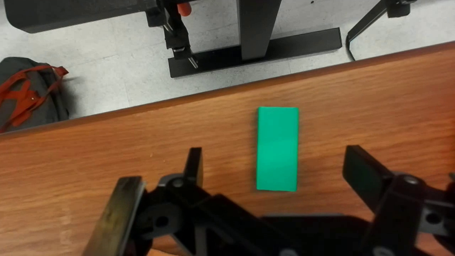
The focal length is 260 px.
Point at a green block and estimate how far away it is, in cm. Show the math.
Pixel: (278, 149)
Endpoints: (276, 191), (278, 106)
Span in the image = √((278 - 276)² + (191 - 106)²) = 85 px
Real span ≈ 6.5 cm
Depth = focal length × real span / span in the image = 260 × 6.5 / 85 = 19.9 cm
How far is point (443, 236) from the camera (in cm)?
11.4
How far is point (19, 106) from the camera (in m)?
0.843
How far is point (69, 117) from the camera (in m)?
1.004
